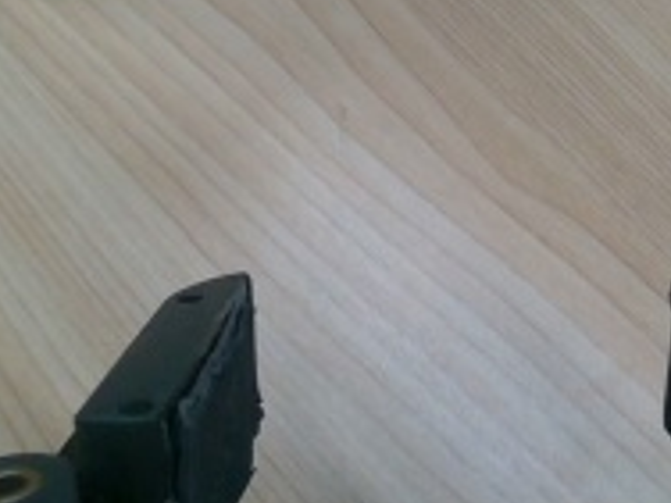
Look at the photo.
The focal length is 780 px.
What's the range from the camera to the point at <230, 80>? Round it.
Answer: About 18 cm.
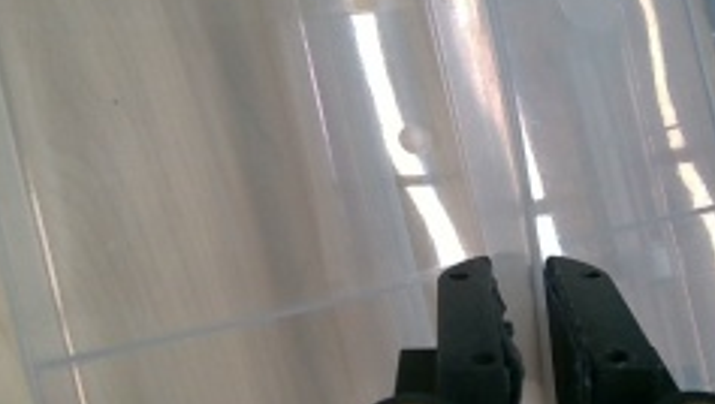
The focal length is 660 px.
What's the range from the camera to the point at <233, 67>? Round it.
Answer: About 28 cm.
